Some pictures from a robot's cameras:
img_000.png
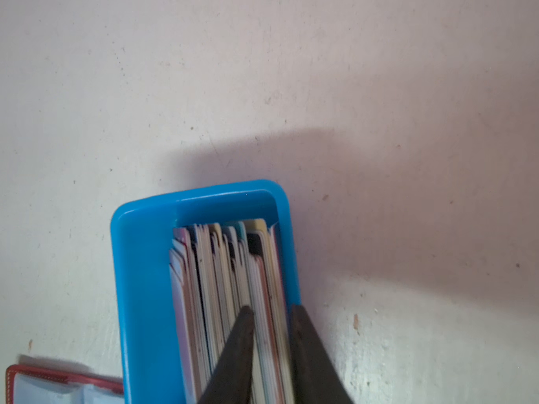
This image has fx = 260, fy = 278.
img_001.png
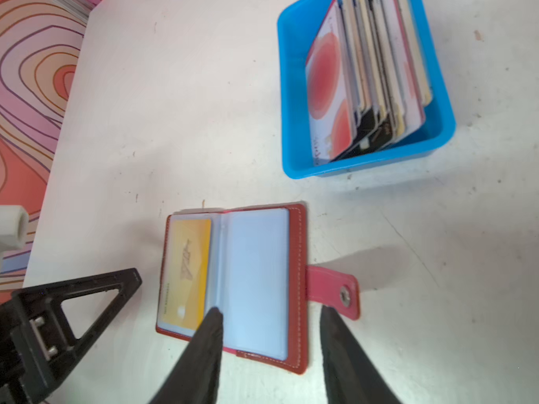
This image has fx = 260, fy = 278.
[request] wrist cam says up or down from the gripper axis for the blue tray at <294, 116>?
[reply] up
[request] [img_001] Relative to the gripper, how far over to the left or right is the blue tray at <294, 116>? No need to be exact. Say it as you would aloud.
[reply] two centimetres right
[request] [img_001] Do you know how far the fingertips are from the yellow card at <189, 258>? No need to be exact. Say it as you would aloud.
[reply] sixteen centimetres
